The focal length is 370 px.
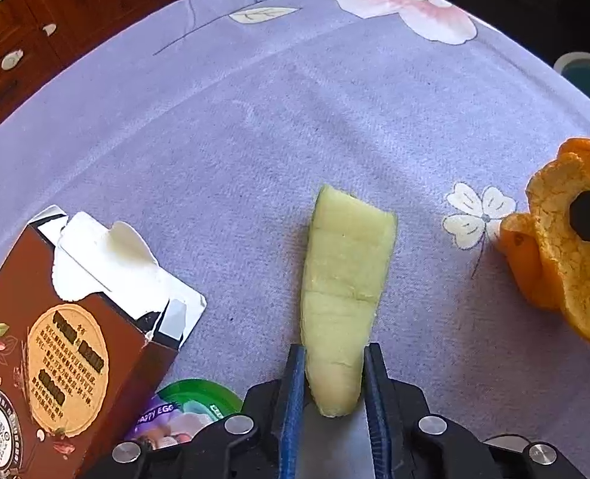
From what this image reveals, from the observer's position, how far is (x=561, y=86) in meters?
0.183

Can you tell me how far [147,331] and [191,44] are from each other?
0.204 m

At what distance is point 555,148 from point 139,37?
0.305 metres

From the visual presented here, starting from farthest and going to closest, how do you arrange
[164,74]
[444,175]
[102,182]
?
[164,74], [102,182], [444,175]

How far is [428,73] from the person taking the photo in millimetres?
192

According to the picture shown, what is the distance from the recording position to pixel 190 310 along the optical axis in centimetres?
14.0

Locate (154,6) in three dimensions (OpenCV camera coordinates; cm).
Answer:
(-48.0, -77.3, 97.5)

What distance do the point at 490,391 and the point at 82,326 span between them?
156 mm

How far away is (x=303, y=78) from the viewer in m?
0.196

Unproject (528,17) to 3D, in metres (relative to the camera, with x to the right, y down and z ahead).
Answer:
(0.437, -0.449, 0.511)

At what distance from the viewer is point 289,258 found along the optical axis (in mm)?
149

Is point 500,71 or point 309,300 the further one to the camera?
point 500,71

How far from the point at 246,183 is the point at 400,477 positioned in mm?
137

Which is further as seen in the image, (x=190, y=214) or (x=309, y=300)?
(x=190, y=214)

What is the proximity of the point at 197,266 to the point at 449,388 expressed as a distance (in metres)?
0.112

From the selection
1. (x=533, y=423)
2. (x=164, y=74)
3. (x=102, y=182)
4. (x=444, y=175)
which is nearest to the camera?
(x=533, y=423)

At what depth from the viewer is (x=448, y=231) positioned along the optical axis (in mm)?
146

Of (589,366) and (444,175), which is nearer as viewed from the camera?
(589,366)

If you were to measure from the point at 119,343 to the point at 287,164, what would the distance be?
0.351ft

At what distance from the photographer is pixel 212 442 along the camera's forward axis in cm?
7.1

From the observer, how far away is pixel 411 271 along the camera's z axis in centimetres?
14.1

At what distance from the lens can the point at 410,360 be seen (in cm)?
12.5

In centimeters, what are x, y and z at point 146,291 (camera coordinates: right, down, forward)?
(-5.7, 1.9, 13.0)
